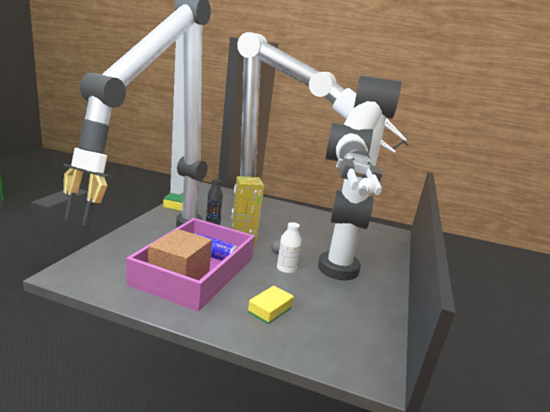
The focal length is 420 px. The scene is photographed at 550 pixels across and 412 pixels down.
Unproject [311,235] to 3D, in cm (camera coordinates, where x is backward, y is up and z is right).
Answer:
(-140.6, -10.2, 12.2)

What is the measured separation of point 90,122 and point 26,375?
1.220 meters

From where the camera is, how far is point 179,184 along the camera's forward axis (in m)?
2.571

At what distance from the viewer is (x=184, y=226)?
46.10 inches

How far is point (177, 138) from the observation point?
247.8 centimetres

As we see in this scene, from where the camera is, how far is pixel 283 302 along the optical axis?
3.124 ft

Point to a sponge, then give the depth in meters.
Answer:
[270, 304], 0.937 meters

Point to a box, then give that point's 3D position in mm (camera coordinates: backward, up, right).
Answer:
[182, 253], at (-971, -113, -218)

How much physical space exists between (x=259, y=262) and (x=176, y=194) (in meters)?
0.485

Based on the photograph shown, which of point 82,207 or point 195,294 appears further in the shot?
point 82,207

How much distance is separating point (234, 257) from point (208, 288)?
13.2 centimetres

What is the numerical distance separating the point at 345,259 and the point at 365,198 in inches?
7.20

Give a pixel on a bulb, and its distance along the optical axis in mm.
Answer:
(366,187), 783 mm

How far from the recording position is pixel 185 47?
1111mm

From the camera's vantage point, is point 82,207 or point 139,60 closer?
point 139,60

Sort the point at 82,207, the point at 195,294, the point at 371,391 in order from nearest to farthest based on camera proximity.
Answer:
the point at 371,391 < the point at 195,294 < the point at 82,207

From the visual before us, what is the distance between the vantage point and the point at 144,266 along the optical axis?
3.121 ft

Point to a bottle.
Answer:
[214, 203]

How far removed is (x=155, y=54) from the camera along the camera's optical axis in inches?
38.84

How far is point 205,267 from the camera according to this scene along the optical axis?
1.066 m

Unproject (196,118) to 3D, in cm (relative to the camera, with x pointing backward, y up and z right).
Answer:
(-119.0, 24.7, -22.4)
